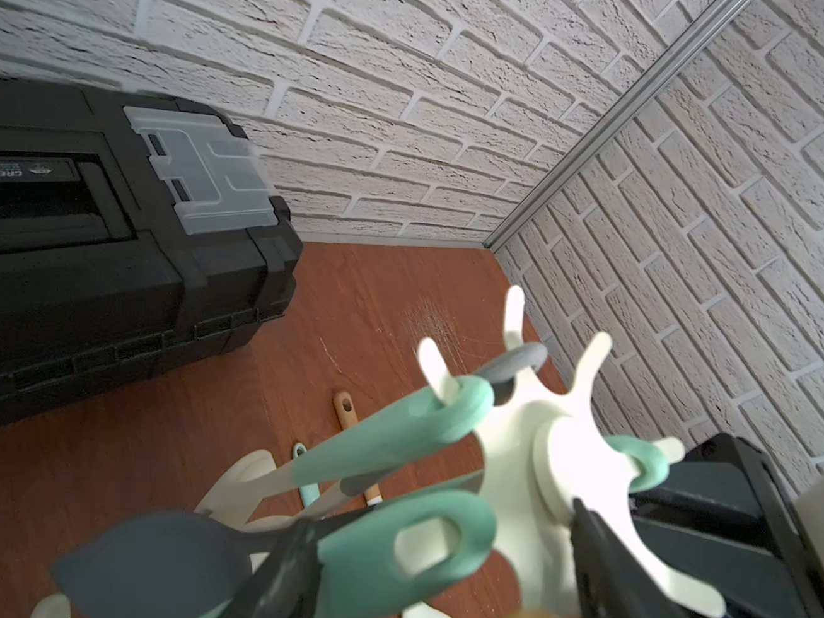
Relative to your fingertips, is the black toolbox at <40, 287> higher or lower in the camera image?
Higher
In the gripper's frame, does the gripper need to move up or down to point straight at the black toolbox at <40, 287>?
Down
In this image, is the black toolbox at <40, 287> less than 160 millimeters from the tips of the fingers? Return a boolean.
False
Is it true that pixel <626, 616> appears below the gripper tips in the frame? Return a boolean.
True
